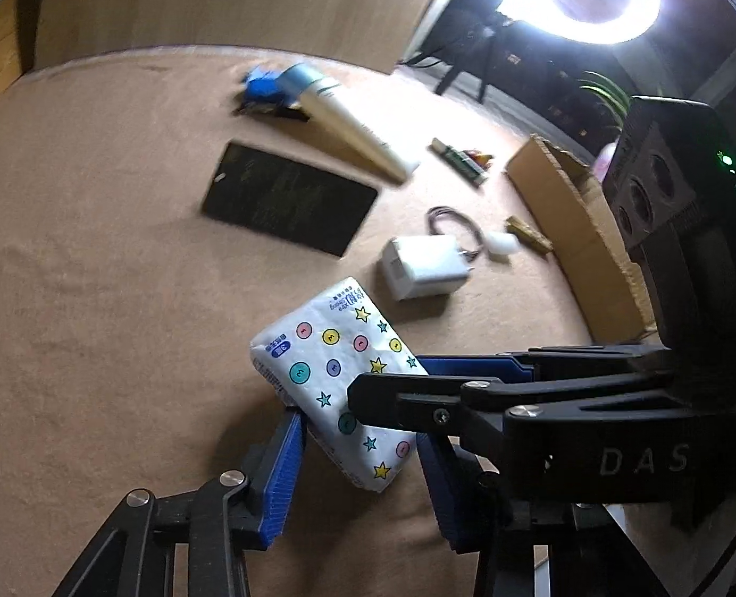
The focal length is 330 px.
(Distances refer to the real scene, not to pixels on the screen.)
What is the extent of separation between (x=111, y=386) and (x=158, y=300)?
0.05m

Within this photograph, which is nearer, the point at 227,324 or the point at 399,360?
the point at 399,360

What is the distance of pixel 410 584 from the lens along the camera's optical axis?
4.55 inches

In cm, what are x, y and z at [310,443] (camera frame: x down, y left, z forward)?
(6.6, 2.6, 13.7)

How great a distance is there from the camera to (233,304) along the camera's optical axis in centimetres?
15.6

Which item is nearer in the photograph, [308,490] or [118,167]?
[308,490]

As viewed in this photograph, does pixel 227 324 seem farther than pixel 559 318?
No

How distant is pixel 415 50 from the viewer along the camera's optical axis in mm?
466

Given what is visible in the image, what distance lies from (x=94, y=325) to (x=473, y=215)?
0.29m

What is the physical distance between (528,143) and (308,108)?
25.6 centimetres

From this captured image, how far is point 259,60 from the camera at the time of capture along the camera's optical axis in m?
0.30

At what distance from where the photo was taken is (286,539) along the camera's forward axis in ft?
0.36

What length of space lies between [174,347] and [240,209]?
88 mm

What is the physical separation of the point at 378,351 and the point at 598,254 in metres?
0.27

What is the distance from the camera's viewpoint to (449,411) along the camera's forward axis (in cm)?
7.8

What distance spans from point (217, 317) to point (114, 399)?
6.6 centimetres

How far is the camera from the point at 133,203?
0.521 feet

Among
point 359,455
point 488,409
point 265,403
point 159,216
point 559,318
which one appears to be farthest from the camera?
point 559,318

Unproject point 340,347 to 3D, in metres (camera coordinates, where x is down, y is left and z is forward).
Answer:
(0.018, 0.010, 0.122)

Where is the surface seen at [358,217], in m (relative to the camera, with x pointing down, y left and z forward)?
(-0.048, 0.005, 0.191)

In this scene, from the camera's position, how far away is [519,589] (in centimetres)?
3.8

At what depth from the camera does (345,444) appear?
0.363 ft

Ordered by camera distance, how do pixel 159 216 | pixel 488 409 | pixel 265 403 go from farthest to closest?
pixel 159 216 > pixel 265 403 > pixel 488 409
